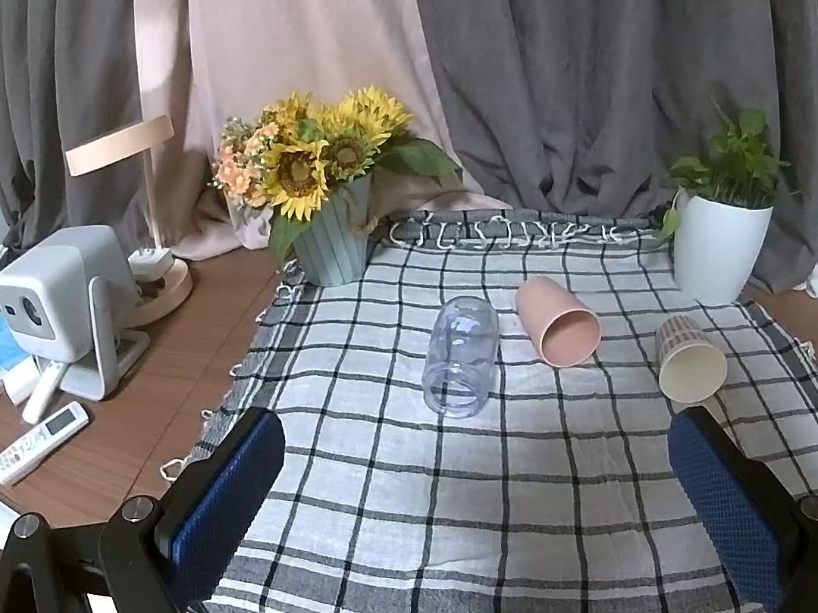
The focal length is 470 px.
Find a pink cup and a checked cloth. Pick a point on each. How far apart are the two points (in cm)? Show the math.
Pink cup: at (558, 322), depth ≈ 52.5 cm
Checked cloth: at (482, 492), depth ≈ 36.6 cm
Difference in the image plane ≈ 15.9 cm
Depth difference = 52.5 − 36.6 = 15.9 cm
Straight-line distance = √(difference in the image plane² + depth difference²) = √(15.9² + 15.9²) = 22.5 cm
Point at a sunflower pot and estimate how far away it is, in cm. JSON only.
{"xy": [330, 250], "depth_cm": 63.3}
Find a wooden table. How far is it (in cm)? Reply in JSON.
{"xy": [179, 371], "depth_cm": 49.7}
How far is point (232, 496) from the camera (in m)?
0.078
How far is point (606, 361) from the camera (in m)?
0.511
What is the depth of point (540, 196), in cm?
74.9
